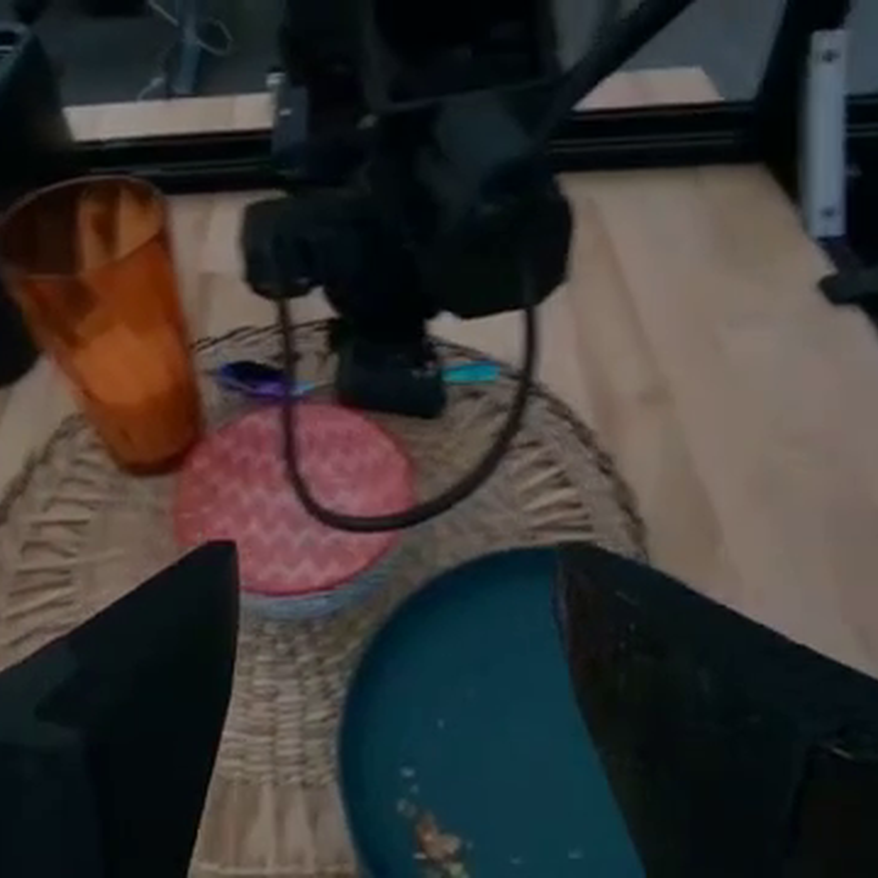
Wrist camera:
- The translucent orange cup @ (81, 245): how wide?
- 2.9 inches
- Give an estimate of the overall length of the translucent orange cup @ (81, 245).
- 6.4 inches
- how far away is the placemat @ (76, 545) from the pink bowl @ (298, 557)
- 6.2 inches
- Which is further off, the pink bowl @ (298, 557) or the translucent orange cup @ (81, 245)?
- the translucent orange cup
